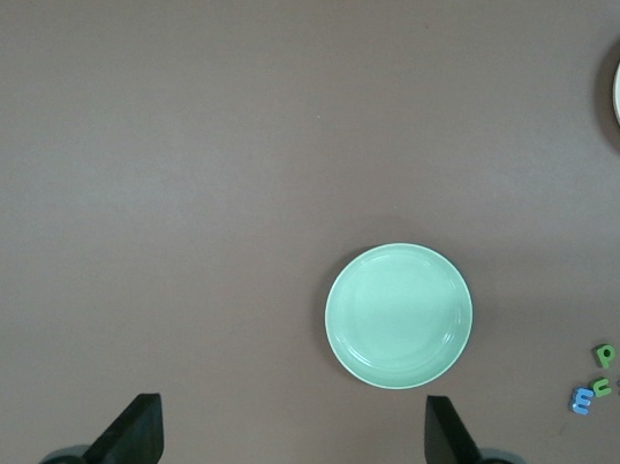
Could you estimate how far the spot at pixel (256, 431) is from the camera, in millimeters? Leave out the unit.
623

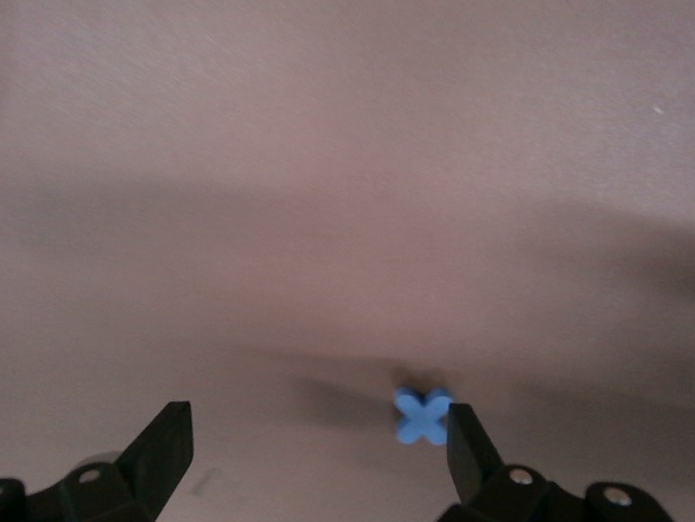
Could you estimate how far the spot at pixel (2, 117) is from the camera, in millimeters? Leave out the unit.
182

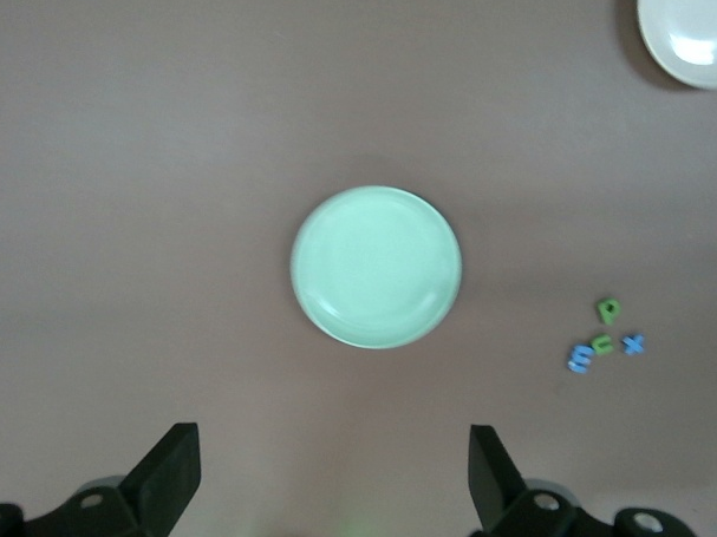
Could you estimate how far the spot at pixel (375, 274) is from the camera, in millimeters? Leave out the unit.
575

